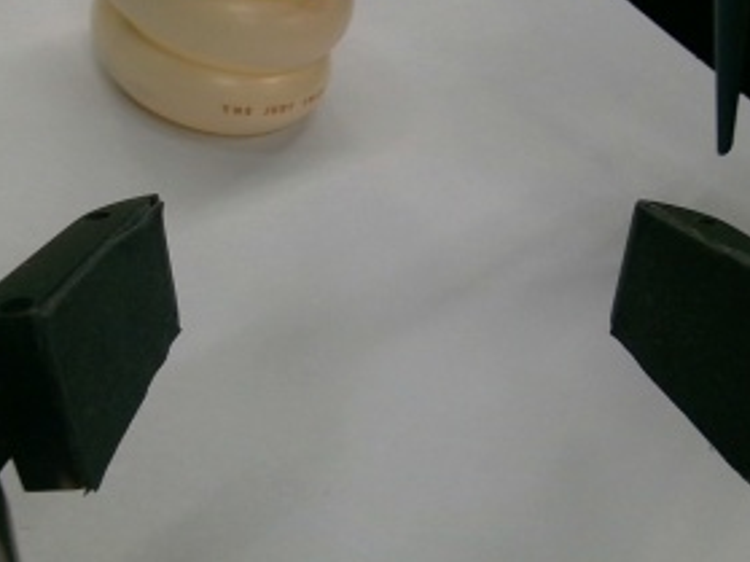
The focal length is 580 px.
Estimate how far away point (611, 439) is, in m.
0.228
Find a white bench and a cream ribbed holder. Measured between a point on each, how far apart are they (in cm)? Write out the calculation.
White bench: pixel (399, 369), depth ~ 21.1 cm
Cream ribbed holder: pixel (221, 47), depth ~ 20.7 cm
Gap across the image ~ 13.2 cm
Depth gap = 21.1 - 20.7 = 0.4 cm
Total distance = sqrt(gap across the image**2 + depth gap**2) = sqrt(13.2**2 + 0.4**2) = 13.2 cm
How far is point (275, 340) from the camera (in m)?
0.199
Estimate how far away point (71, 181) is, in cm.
20.8
